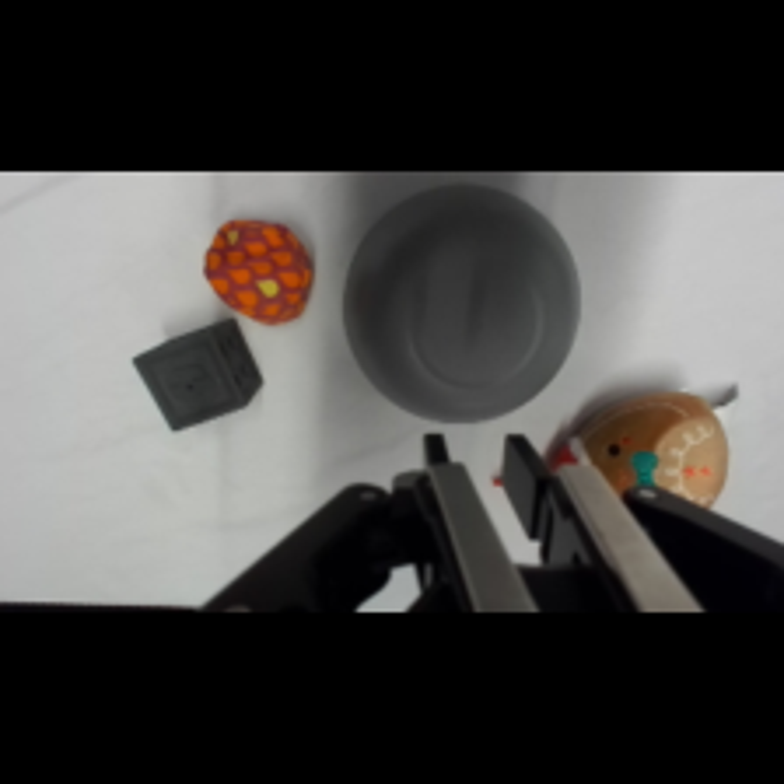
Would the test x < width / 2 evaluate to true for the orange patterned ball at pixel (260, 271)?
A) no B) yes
B
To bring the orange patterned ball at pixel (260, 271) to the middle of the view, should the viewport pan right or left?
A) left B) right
A
